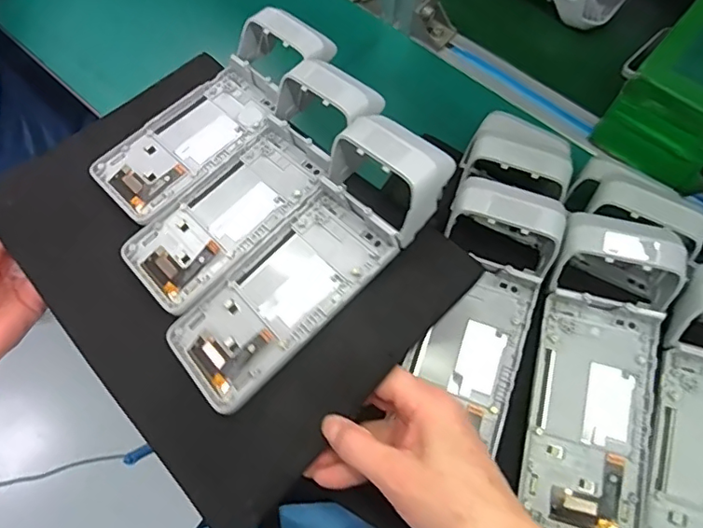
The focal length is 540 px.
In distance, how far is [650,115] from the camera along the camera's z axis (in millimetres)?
476

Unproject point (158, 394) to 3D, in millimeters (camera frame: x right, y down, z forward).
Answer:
(-137, 92, 375)

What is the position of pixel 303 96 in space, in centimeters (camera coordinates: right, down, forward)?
(-4.2, -14.4, 45.2)

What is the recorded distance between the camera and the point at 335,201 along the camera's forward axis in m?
0.404

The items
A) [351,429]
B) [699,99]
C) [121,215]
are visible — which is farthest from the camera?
[699,99]

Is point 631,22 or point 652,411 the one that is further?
point 631,22

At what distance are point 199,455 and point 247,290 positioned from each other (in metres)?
0.116

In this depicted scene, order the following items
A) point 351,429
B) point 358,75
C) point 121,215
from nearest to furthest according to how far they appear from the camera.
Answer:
point 351,429, point 121,215, point 358,75

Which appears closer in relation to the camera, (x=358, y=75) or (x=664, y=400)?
(x=664, y=400)

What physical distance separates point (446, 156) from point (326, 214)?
9.7cm

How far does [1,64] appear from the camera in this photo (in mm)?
724

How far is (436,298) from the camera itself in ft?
1.196

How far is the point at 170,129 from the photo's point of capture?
45.5 centimetres

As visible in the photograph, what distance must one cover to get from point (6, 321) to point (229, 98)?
26.9 cm

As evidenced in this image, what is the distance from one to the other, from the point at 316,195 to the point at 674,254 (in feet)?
0.847

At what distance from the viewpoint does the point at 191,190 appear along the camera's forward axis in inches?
16.73

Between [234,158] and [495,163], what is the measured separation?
215 millimetres

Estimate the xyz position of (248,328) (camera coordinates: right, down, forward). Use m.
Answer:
(-0.073, 0.045, 0.374)

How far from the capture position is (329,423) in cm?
35.6

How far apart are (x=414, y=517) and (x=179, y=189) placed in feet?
0.943

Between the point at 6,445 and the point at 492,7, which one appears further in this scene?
the point at 6,445

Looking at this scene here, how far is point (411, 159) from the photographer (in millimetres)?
352

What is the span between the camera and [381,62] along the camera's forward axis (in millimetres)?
585
